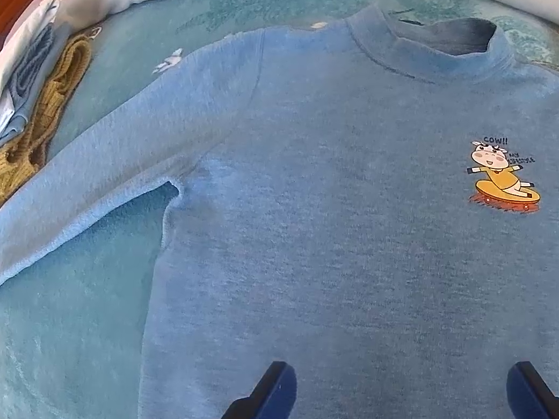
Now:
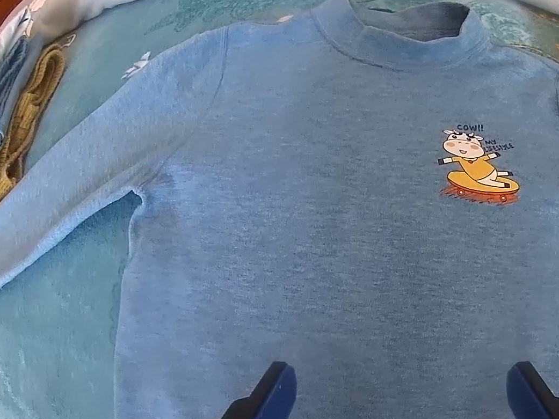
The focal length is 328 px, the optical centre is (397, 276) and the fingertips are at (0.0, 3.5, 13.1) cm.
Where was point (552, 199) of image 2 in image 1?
out of view
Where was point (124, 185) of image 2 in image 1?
[161, 176]
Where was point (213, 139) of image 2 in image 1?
[252, 138]
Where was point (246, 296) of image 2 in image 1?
[283, 290]
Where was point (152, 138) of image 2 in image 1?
[187, 133]
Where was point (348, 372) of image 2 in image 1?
[381, 364]
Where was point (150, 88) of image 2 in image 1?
[184, 84]
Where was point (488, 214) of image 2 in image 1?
[511, 222]
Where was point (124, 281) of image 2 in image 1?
[157, 271]
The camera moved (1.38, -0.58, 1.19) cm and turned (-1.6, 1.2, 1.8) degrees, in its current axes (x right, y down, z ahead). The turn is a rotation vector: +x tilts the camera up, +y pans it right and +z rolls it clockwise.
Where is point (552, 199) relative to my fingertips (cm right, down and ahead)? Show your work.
In image 1: out of view, so can't triangulate
Estimated depth ≈ 19.7 cm
Right of the camera ≈ 10.3 cm
Down from the camera ≈ -5.1 cm
Offset = (right, down, depth) - fingertips = (10.3, -5.1, 19.7) - (0.0, 3.5, 13.1) = (10.3, -8.6, 6.6) cm
Between the fingers? no
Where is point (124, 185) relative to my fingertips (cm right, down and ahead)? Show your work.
In image 1: (161, 176)
Lens distortion: too large to triangulate
Estimated depth ≈ 15.2 cm
Right of the camera ≈ -17.8 cm
Down from the camera ≈ -5.9 cm
Offset = (right, down, depth) - fingertips = (-17.8, -5.9, 15.2) - (0.0, 3.5, 13.1) = (-17.8, -9.4, 2.1) cm
Between the fingers? no
